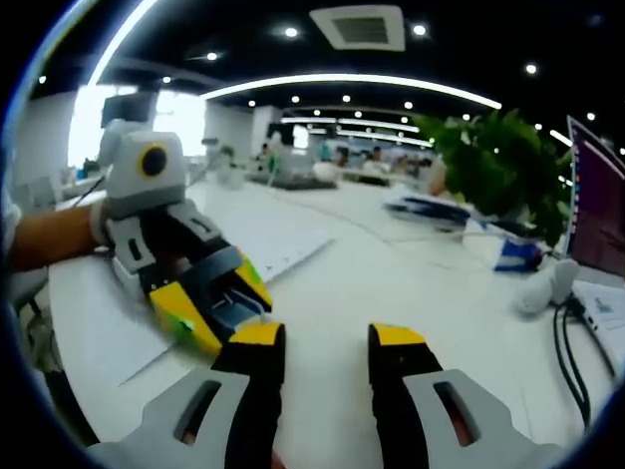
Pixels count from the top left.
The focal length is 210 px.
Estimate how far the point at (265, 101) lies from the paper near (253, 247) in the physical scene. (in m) Looks like 6.50 m.
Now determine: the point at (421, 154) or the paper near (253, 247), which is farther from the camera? The point at (421, 154) is the more distant one.
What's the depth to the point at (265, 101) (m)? Depth: 5.25 m.
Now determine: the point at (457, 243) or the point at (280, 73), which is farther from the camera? The more distant is the point at (280, 73).
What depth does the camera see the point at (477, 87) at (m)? 2.26 m from the camera.
